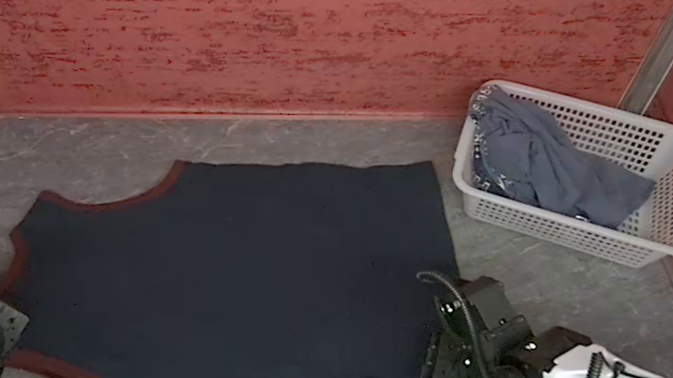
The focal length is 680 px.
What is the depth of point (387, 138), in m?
1.223
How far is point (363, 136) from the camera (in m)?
1.231
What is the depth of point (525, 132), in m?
1.067
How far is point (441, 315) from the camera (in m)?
0.756
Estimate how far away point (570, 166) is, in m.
1.087
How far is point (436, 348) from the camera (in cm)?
82.6
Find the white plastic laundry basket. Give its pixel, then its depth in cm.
(582, 175), 109.3 cm
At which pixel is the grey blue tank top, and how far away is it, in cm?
(519, 151), 103.7 cm
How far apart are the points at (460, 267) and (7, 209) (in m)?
0.730
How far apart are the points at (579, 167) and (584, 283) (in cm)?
19.2
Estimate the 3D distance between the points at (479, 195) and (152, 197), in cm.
51.8
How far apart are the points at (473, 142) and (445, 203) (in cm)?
10.9
